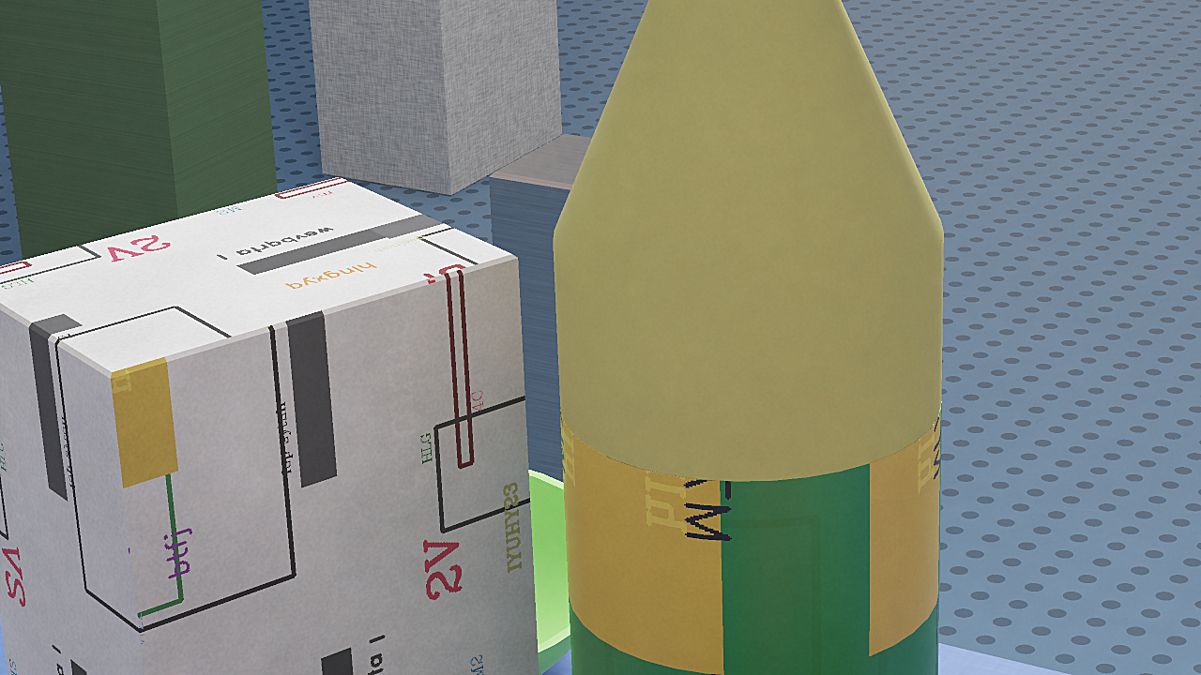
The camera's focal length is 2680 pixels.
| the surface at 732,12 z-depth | 49.0 cm. |
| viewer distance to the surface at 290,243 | 54.1 cm. |
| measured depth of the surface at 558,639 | 68.9 cm. |
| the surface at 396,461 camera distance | 52.7 cm. |
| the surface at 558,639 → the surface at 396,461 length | 17.3 cm. |
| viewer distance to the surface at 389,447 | 52.5 cm. |
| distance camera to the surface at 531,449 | 248.2 cm. |
